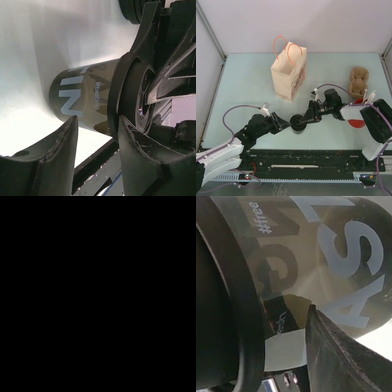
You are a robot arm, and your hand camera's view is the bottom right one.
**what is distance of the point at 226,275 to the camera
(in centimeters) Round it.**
12 cm

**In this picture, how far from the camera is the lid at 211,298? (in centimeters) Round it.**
12 cm

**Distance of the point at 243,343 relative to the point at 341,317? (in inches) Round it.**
2 in

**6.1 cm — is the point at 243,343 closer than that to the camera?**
no

